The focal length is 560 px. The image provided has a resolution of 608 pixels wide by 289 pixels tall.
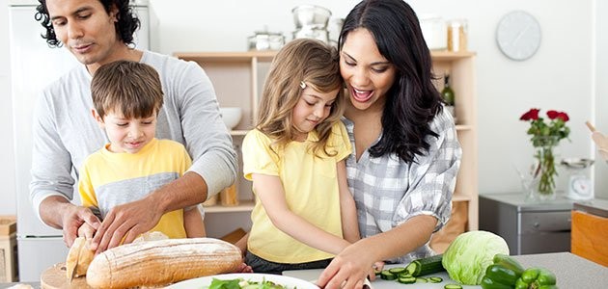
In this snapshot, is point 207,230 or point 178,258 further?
point 207,230

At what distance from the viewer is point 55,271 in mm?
1218

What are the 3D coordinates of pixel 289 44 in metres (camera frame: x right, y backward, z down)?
(-0.04, -1.66, -0.29)

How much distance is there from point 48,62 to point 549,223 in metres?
3.07

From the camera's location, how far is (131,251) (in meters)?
1.13

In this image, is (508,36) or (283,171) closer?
(283,171)

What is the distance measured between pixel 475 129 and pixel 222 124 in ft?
7.79

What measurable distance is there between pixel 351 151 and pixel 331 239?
1.03 ft

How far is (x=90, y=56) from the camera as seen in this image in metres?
1.59

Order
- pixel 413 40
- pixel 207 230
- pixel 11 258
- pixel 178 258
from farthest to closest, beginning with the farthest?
pixel 207 230 > pixel 11 258 > pixel 413 40 > pixel 178 258

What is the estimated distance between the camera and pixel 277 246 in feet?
5.34

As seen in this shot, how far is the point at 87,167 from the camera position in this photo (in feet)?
5.08

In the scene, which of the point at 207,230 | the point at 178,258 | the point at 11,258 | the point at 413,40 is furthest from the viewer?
the point at 207,230

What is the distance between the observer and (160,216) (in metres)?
1.38

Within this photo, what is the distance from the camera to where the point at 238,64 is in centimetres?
379

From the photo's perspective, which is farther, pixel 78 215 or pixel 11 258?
pixel 11 258

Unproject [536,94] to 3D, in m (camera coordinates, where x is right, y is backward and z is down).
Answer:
(1.71, -4.17, -0.37)

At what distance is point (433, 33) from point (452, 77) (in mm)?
433

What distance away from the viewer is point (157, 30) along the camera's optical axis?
11.3 feet

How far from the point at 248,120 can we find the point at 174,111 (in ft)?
6.97

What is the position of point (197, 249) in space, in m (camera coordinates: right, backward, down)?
(-0.23, -1.19, 0.22)

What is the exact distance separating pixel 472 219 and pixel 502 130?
82 cm

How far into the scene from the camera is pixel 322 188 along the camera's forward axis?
1.61 meters
